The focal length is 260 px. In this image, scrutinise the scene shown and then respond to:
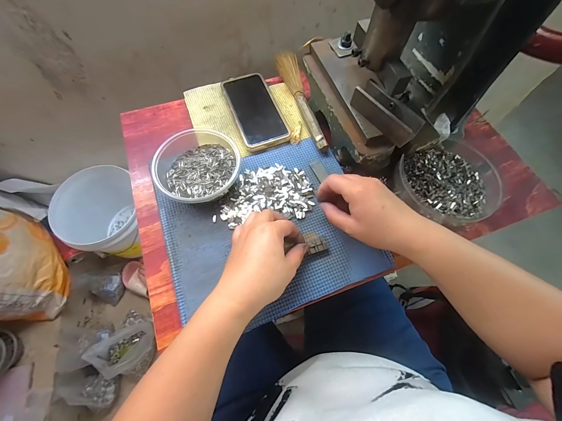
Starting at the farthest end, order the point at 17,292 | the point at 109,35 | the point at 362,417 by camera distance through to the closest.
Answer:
1. the point at 17,292
2. the point at 109,35
3. the point at 362,417

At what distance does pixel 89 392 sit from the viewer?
784 mm

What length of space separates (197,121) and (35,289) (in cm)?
68.6

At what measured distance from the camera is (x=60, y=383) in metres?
0.70

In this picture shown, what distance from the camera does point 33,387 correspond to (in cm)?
70.6

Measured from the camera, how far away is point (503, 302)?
28.4 centimetres

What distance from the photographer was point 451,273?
0.953 feet

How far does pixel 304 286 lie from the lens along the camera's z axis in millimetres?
329

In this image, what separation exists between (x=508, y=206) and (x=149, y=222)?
53.4cm

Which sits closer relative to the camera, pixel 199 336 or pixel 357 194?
pixel 199 336

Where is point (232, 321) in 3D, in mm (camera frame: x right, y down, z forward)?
(-42, 96, 223)

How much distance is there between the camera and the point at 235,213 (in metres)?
0.36

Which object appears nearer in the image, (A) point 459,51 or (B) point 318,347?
(A) point 459,51

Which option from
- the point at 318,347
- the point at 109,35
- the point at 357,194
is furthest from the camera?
the point at 109,35

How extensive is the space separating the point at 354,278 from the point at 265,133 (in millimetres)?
257

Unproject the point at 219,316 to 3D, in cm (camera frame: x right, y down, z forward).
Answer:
(-5.3, 9.2, 22.4)

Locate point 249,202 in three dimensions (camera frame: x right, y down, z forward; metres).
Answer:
(-0.045, -0.012, 0.363)

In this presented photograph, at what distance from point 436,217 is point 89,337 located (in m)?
1.03

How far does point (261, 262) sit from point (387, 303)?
30.1cm

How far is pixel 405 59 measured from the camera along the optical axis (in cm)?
38.8

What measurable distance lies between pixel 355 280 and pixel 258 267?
5.84 inches

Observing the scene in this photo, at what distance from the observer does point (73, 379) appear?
2.459ft
